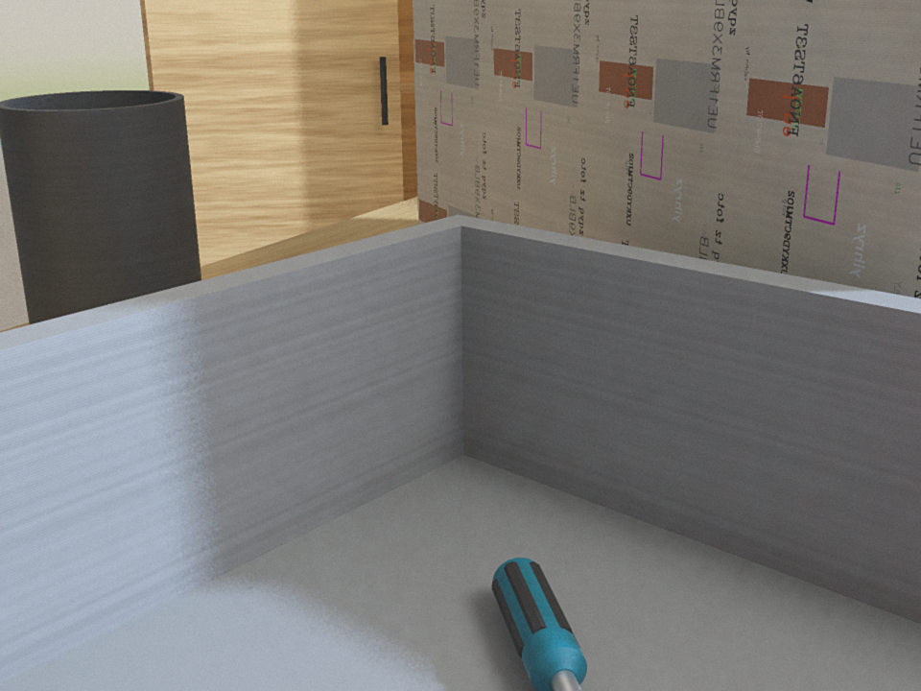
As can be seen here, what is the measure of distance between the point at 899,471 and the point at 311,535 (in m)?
0.146

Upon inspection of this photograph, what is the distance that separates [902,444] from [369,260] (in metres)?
0.136

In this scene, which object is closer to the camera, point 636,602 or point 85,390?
point 85,390

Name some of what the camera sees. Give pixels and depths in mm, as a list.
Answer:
- mug (99, 197): 380 mm

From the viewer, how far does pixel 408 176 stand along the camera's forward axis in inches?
80.75

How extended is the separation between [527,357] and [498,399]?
0.019 metres

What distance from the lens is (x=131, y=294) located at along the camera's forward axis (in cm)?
39.5

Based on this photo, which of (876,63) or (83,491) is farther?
(876,63)

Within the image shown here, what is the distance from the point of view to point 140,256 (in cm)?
39.3

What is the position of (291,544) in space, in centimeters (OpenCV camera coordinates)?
(-4.4, 5.2, 27.7)

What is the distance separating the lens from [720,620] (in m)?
0.243

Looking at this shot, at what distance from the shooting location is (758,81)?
28.6cm

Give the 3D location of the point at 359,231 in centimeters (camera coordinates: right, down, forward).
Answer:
(-5.9, -6.6, 62.1)

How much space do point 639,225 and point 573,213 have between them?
0.039 meters

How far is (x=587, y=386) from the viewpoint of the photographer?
0.288 metres

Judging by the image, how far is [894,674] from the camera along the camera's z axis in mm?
224

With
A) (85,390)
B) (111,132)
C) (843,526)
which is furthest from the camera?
(111,132)

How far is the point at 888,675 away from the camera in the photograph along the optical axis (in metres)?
0.224
